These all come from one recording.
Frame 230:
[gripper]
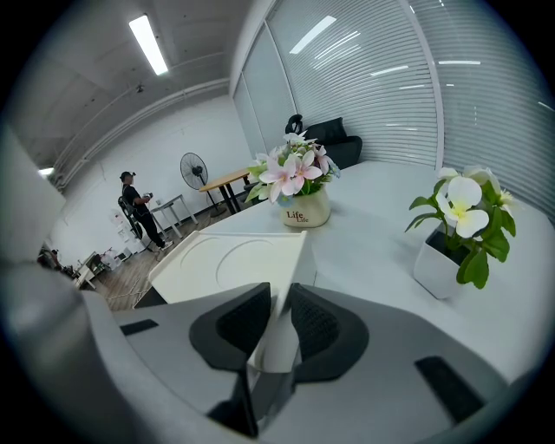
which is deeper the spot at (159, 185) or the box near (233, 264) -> spot at (159, 185)
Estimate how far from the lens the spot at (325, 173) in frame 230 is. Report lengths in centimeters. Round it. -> 22
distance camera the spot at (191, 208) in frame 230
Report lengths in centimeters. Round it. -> 284
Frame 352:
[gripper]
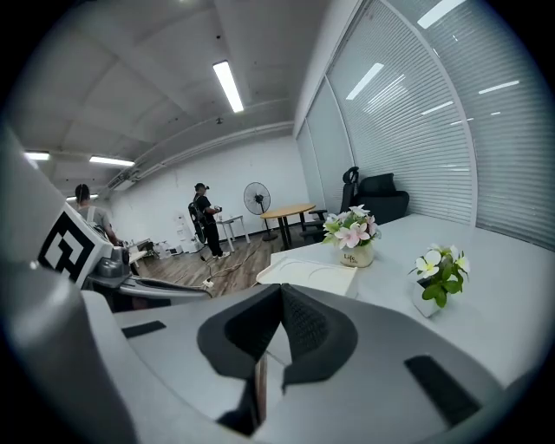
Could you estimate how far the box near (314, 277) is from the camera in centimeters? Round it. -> 31
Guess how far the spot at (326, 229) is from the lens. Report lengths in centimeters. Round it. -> 44
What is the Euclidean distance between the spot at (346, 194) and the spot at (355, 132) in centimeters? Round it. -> 65
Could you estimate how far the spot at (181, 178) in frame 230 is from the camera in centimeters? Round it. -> 252
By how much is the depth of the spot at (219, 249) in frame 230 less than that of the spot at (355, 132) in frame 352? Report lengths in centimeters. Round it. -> 87
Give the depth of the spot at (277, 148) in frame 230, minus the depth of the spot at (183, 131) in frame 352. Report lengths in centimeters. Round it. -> -226
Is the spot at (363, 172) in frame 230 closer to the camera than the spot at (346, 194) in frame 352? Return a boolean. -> True
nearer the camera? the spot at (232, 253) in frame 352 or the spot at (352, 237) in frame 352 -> spot at (352, 237) in frame 352
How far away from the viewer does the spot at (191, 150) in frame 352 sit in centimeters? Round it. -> 288
